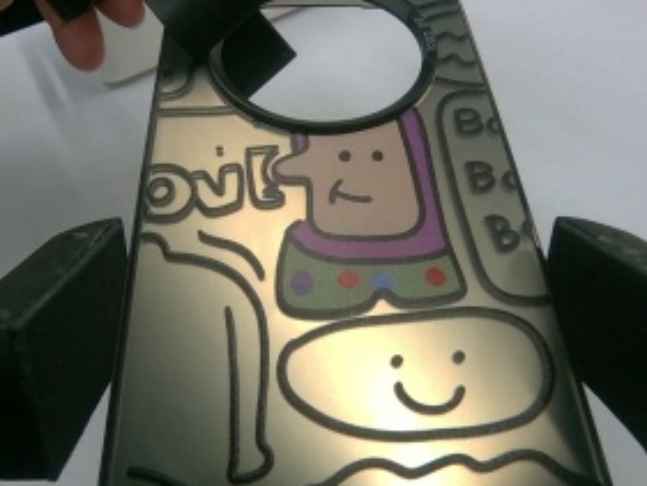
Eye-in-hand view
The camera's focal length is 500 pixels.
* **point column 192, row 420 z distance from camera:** 8.1 centimetres.
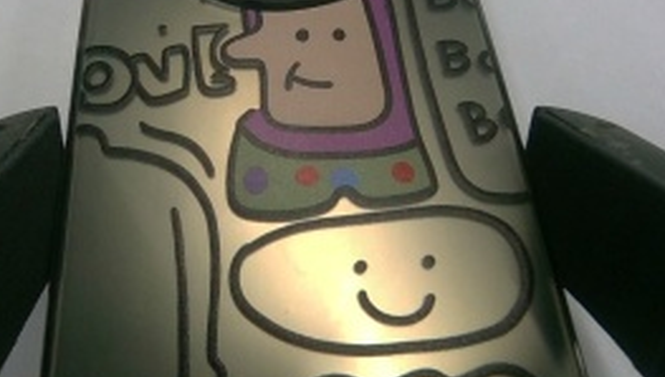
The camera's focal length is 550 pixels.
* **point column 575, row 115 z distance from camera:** 8.8 centimetres.
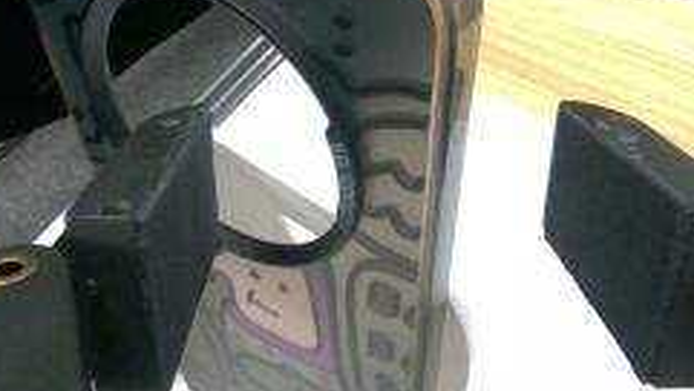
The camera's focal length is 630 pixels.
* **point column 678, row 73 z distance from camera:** 26.8 centimetres.
